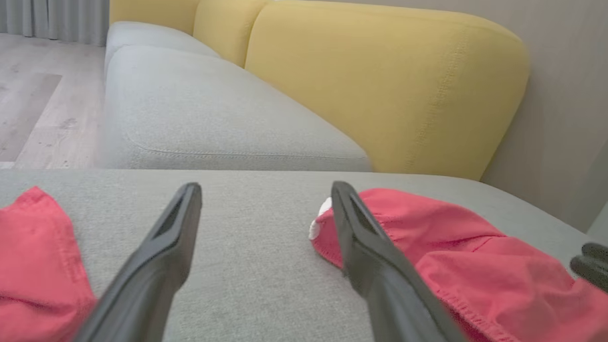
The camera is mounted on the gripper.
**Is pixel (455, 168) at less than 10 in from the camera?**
No

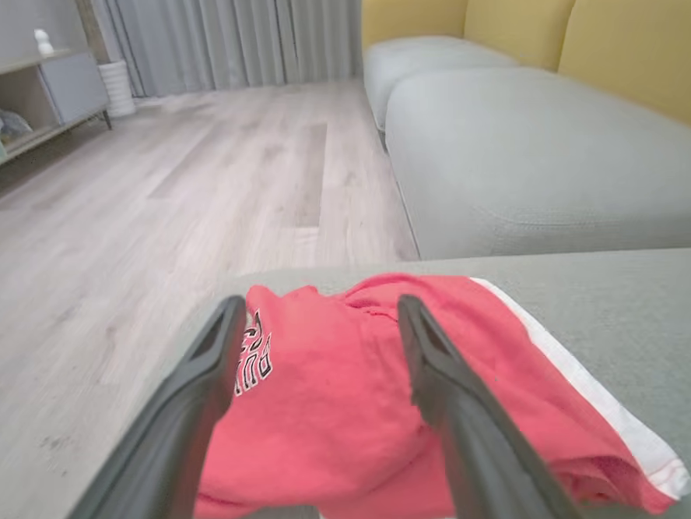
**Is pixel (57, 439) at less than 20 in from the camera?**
No

